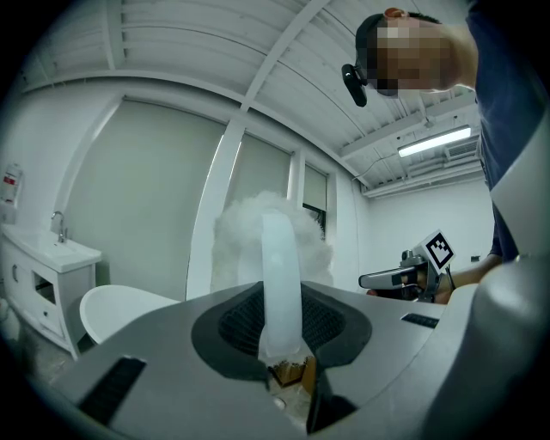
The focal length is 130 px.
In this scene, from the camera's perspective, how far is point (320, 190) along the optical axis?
6.962 ft

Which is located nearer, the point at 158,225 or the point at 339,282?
the point at 158,225

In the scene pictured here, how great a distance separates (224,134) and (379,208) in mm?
3351

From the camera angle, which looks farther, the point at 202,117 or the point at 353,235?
the point at 353,235

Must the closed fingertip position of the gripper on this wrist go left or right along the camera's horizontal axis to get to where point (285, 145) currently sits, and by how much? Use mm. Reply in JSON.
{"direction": "right", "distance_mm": 129}

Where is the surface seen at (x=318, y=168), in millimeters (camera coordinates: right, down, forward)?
(729, -914, 2085)

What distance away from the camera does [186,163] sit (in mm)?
1079

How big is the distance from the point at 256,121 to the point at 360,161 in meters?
2.014

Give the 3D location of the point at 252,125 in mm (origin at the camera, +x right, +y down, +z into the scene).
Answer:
(-294, -1185, 1373)

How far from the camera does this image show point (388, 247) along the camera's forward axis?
2260mm

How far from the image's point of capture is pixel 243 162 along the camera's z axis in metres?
1.430

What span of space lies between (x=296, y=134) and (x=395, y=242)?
287.1 centimetres

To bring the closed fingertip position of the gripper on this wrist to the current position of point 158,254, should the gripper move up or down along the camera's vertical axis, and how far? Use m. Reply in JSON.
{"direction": "down", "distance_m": 0.240}

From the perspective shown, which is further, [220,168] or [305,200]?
[305,200]

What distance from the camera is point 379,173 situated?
90.16 inches

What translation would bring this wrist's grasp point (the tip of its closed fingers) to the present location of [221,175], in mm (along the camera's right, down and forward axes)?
(-524, -480, 1022)

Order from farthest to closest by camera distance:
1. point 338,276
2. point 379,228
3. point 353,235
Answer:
point 379,228 → point 353,235 → point 338,276

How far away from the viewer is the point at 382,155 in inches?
71.03

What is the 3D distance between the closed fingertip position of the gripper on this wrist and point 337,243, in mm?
2039

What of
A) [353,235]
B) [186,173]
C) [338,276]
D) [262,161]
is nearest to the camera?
[186,173]

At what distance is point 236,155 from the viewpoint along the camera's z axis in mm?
1390

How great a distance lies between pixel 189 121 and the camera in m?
1.093

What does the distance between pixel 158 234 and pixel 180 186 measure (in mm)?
483

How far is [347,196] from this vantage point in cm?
223.0

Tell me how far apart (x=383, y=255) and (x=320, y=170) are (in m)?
2.278

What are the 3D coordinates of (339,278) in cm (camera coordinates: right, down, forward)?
(102.4, 91.9, 186.4)

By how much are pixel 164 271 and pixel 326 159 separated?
8.619 feet
